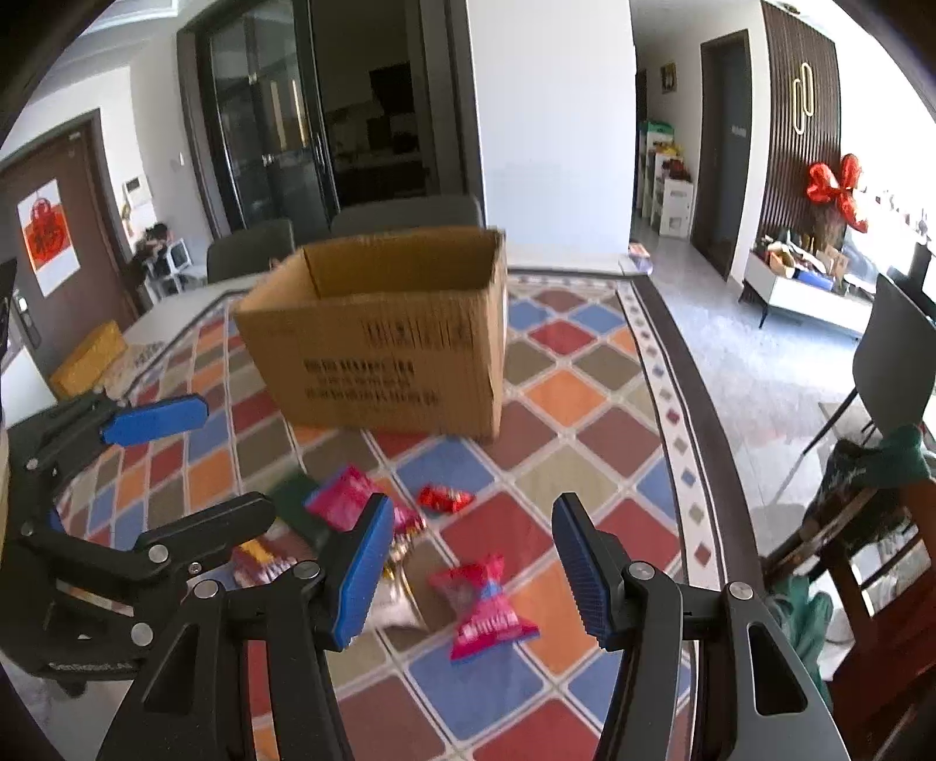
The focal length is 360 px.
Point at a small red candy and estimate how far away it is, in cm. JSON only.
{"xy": [437, 497], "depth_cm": 27.4}
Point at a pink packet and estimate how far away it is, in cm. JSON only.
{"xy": [489, 622], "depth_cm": 18.9}
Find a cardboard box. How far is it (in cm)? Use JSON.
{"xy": [372, 331], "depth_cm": 25.5}
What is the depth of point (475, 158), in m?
1.154
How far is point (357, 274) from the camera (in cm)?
37.7
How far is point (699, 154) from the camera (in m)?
2.156
